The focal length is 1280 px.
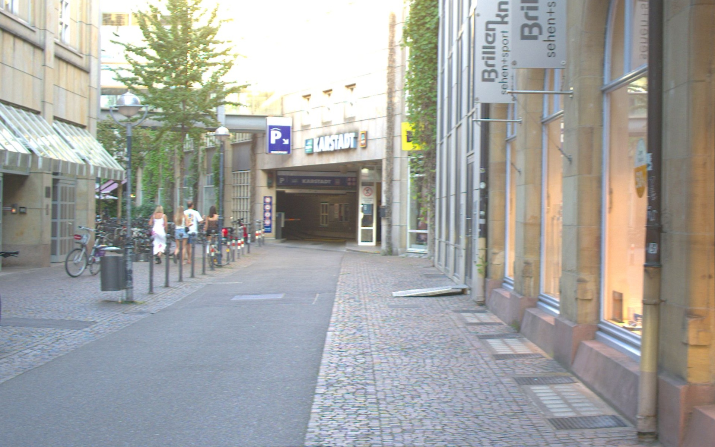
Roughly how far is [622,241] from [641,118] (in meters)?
1.09

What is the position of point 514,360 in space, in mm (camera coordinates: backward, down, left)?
(-12570, 1386, -1565)

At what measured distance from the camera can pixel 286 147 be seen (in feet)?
171

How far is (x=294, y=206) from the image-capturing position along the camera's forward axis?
6959cm

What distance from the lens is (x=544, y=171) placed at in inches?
595

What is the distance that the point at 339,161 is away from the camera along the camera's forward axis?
160ft

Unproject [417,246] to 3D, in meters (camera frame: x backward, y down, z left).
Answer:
(-42.26, 0.88, -2.05)

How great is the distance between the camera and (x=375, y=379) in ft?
37.4

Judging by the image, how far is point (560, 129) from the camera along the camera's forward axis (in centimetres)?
1506

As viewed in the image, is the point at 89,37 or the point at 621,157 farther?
the point at 89,37

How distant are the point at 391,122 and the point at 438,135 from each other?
1062cm

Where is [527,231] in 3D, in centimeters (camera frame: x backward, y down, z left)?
(-1590, 16, -214)

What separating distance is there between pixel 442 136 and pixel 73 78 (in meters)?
9.89

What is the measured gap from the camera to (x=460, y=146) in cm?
2868

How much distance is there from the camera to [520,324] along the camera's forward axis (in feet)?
53.4

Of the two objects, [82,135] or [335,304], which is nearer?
[335,304]

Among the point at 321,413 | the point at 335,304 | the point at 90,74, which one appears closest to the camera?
the point at 321,413

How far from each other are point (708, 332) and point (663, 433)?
82 centimetres

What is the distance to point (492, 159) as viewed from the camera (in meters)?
20.0

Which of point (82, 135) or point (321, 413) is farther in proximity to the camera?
point (82, 135)

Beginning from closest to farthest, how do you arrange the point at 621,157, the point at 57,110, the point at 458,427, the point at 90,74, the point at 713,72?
1. the point at 713,72
2. the point at 458,427
3. the point at 621,157
4. the point at 57,110
5. the point at 90,74

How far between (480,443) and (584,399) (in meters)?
2.04

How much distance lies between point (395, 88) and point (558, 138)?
28816 millimetres
